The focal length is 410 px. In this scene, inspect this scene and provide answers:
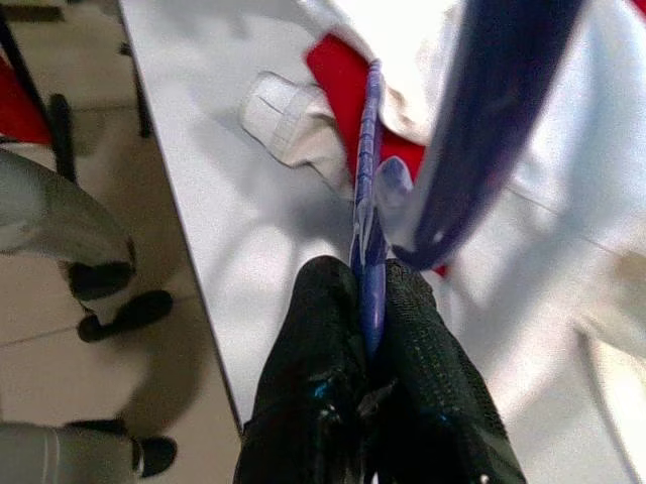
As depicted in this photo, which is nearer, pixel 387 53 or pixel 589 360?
pixel 387 53

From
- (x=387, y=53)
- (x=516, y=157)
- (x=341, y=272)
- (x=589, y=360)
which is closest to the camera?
(x=516, y=157)

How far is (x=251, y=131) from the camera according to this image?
0.833 ft

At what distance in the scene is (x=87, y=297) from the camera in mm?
675

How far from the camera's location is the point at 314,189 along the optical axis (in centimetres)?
26.7

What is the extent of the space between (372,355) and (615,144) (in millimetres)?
141

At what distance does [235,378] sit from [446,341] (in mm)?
166

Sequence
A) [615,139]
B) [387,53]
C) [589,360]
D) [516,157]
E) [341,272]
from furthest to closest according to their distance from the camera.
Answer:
[589,360] > [387,53] > [615,139] > [341,272] > [516,157]

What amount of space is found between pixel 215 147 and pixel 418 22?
0.141m

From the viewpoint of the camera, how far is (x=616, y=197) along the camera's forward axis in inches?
5.70

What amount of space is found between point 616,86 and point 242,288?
195mm

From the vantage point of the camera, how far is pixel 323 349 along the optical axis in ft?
0.202

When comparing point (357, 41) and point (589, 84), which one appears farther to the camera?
point (357, 41)

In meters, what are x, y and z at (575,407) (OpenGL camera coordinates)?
(0.149, -0.097, -0.238)

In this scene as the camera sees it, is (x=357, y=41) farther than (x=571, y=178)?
Yes

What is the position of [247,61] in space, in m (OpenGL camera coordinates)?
(-0.054, 0.133, -0.299)

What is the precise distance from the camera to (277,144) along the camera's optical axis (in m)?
0.251

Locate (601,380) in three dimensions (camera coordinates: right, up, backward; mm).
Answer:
(170, -84, -246)

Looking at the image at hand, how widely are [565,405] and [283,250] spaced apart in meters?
0.188

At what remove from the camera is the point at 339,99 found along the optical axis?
23.1 cm

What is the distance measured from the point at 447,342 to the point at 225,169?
218 mm

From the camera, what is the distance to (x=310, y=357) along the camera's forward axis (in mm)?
61

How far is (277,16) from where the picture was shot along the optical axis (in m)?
0.325
